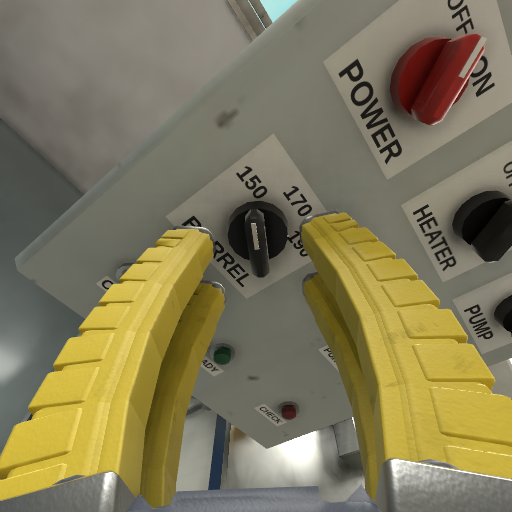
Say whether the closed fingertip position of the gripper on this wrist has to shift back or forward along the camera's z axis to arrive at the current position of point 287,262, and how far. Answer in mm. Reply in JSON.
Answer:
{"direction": "forward", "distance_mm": 39}

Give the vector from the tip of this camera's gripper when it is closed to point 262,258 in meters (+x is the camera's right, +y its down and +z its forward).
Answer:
(0.001, -0.004, 0.007)

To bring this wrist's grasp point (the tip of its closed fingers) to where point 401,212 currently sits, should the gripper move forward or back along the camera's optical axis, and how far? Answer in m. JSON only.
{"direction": "forward", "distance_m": 0.021}

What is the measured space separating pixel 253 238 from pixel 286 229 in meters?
0.025

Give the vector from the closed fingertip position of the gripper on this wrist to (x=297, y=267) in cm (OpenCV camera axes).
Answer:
(2.3, 0.2, 4.0)

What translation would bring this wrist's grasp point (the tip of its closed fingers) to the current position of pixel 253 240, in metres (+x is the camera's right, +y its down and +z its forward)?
(-0.003, -0.012, 0.001)

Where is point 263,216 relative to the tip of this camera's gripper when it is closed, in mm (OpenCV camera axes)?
(2, -24, 7)

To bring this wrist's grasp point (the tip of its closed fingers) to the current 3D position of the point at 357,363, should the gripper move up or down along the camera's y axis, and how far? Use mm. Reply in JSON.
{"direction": "down", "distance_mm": 31}

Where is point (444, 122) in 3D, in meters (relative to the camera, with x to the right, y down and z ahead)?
(0.086, -0.061, 0.144)

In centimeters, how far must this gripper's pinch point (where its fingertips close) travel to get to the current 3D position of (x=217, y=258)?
4.5

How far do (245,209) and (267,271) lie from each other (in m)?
0.033

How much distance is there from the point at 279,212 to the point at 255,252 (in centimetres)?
2.7

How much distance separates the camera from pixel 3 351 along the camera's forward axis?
104.3 centimetres

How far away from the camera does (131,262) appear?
187mm

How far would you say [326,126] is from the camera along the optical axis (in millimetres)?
145

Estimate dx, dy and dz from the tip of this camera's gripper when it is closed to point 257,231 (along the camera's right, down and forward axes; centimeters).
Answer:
(-0.1, -1.6, -0.1)

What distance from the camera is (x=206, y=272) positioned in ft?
0.625

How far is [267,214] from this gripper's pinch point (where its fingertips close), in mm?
29

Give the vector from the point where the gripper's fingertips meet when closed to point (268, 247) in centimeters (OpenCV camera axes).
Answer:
(0.5, -1.0, 2.3)

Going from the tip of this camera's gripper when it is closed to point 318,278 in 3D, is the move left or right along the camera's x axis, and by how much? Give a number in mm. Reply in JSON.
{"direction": "right", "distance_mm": 27}
